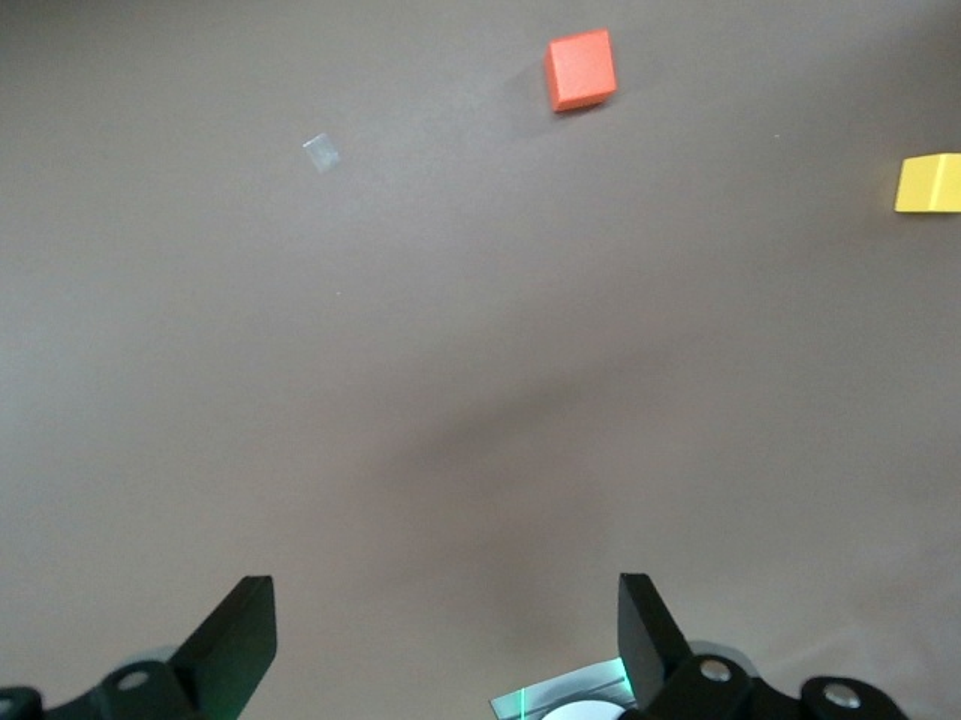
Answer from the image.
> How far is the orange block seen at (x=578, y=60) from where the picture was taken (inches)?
19.2 in
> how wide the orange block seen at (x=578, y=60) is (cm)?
5.5 cm
